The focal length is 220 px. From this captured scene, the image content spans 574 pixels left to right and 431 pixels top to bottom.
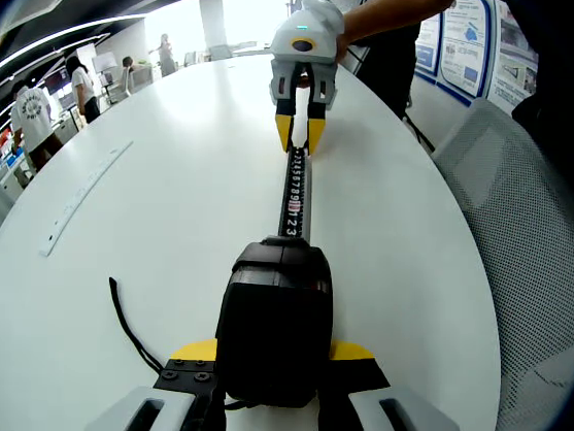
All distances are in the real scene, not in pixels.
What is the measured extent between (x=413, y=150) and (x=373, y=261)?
0.251 m

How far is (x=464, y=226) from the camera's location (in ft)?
0.679

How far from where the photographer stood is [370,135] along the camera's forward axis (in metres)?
0.340

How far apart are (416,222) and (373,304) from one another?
0.113 m

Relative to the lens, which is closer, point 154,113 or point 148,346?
point 148,346

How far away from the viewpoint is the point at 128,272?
169 mm

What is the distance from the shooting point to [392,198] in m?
0.234

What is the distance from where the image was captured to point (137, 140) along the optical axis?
370mm

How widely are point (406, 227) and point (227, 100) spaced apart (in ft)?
1.600

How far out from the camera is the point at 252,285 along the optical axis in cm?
7.4

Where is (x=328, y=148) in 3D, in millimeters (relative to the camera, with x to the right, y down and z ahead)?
(59, -96, 302)

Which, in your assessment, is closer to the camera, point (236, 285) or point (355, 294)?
point (236, 285)

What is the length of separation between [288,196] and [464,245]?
0.688ft

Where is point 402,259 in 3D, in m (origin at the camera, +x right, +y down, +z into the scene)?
(0.107, 0.038, 0.179)

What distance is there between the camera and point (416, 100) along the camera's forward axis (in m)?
1.655

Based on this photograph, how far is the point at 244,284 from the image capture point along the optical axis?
7.4 cm

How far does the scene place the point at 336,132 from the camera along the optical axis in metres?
0.341

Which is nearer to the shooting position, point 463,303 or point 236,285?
point 236,285

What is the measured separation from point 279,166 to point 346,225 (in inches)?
4.59

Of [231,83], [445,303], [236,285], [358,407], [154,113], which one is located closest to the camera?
[358,407]

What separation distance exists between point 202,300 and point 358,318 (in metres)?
0.122

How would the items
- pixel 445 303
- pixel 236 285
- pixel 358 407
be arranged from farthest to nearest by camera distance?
pixel 445 303 > pixel 236 285 > pixel 358 407

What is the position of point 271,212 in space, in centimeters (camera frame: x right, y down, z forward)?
(-1.5, -0.3, 21.8)
